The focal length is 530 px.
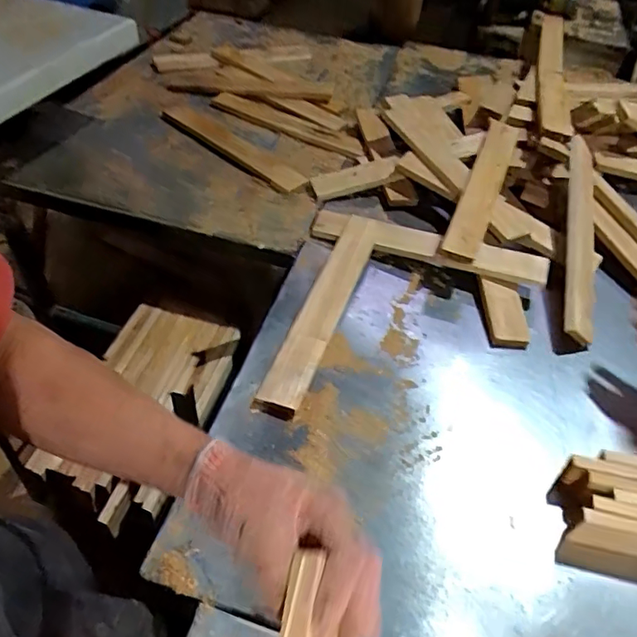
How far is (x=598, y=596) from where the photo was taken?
0.685 m

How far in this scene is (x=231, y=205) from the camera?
1236 millimetres

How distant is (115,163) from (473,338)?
3.278ft

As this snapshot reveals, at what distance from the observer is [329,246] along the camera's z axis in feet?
3.660

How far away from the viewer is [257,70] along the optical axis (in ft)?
5.895

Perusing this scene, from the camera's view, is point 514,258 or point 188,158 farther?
point 188,158

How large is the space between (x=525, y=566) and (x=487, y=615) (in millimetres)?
93

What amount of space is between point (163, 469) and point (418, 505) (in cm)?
45.4

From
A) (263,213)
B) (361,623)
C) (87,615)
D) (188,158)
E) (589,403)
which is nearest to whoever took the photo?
(361,623)

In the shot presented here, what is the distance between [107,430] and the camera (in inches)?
16.26

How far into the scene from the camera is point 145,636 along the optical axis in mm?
660

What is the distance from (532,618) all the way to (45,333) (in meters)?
0.655

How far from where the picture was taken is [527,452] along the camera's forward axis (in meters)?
0.832

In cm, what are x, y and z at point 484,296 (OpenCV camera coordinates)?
(31.9, -4.2, 101.7)

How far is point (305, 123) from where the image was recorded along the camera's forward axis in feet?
4.923

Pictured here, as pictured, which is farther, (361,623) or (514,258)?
(514,258)

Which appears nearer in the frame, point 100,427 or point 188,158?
point 100,427

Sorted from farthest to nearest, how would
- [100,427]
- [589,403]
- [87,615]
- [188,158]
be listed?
[188,158]
[589,403]
[87,615]
[100,427]

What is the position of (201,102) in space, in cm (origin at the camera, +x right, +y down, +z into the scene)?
(-34.0, -63.0, 154.7)

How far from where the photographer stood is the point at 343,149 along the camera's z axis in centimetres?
137.0

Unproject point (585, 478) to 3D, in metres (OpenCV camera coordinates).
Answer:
(0.373, 0.223, 0.739)

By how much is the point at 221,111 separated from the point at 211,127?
10.2cm

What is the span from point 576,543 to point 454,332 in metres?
0.395
